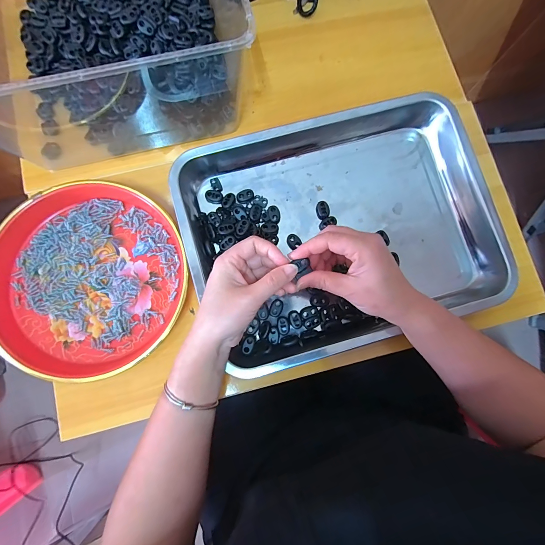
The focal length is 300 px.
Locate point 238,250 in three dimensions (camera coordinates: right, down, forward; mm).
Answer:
(-33, -21, 286)

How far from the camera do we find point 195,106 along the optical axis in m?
0.38

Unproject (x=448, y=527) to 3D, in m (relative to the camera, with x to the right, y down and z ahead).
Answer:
(0.154, 0.224, 0.260)

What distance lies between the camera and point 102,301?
0.35 metres

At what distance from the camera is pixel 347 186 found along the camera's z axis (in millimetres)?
384

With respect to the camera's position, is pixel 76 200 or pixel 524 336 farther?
pixel 524 336

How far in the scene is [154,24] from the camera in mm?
386

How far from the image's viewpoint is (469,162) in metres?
0.36

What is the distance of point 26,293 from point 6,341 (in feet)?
0.19

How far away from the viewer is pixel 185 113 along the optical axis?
37.6cm

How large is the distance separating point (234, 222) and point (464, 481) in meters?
0.35

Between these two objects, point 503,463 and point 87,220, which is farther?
point 87,220

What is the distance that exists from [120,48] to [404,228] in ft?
1.42

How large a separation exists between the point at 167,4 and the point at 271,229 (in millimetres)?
356

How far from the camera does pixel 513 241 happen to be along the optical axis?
15.81 inches

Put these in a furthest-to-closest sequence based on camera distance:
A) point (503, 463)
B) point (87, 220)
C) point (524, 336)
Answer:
point (524, 336), point (87, 220), point (503, 463)

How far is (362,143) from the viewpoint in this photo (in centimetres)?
39.2

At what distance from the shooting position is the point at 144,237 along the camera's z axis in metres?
0.36

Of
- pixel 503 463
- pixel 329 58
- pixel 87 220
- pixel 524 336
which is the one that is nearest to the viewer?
pixel 503 463

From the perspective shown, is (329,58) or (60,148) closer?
(60,148)

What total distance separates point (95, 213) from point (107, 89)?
0.16 m

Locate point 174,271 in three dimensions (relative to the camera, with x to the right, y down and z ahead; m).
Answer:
(-0.118, -0.001, 0.354)

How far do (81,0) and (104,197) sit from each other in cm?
29.0
